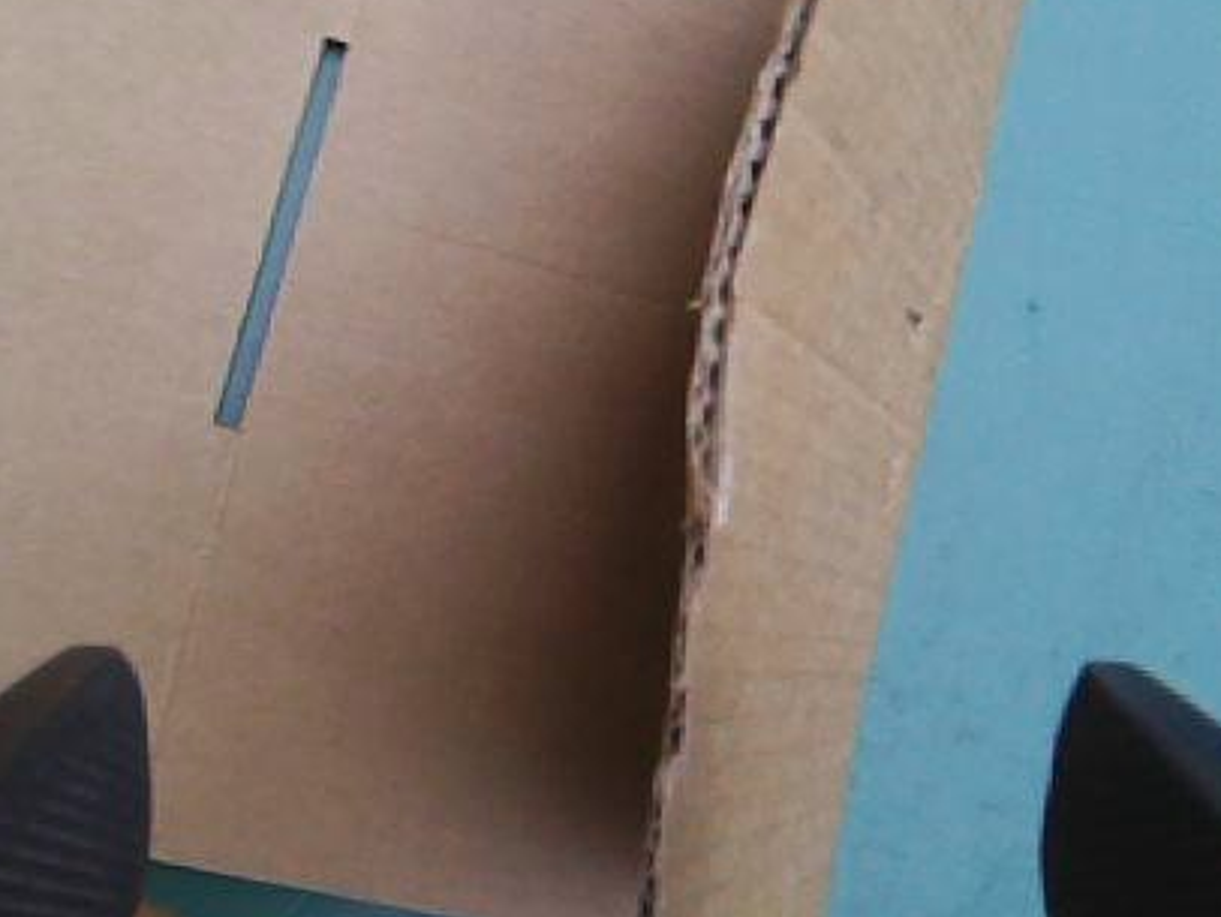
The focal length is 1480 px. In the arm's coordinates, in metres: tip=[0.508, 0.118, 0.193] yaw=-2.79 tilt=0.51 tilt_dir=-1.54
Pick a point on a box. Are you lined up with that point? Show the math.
Box: pixel (305, 211)
Spot straight below the gripper: (474, 664)
Offset right in the picture ≈ -0.028 m
Offset up in the picture ≈ 0.067 m
Picture right, in the arm's axes = (cos(yaw), sin(yaw)) = (cos(-2.79), sin(-2.79)) = (-0.939, -0.344)
Picture up, in the arm's axes = (-sin(yaw), cos(yaw)) = (0.344, -0.939)
Move = offset right · picture right + offset up · picture up = -0.028 · (-0.939, -0.344) + 0.067 · (0.344, -0.939) = (0.049, -0.053) m
Target = tip + move = (0.508, 0.118) + (0.049, -0.053) = (0.557, 0.065) m
Distance to move = √(0.049² + (-0.053)²) = 0.072 m
Lined up (within 0.02 m)? 0.072 ≥ 0.02, so no
